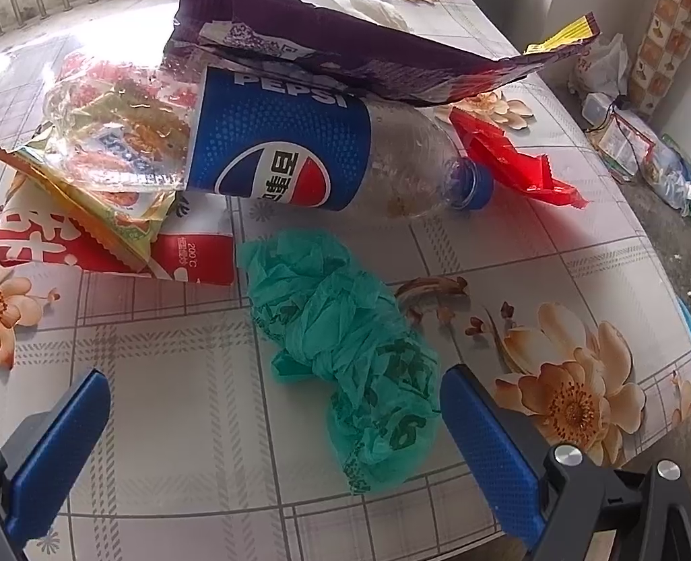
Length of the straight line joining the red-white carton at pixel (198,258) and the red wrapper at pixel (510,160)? 8.2 inches
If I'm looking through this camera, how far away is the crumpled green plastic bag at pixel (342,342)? 6.2 inches
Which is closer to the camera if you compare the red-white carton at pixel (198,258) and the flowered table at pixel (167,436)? The flowered table
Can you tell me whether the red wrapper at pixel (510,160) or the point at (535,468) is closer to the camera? The point at (535,468)
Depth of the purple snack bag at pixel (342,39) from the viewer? 4.2 inches
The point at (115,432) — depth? 6.4 inches
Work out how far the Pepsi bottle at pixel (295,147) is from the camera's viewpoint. 6.8 inches
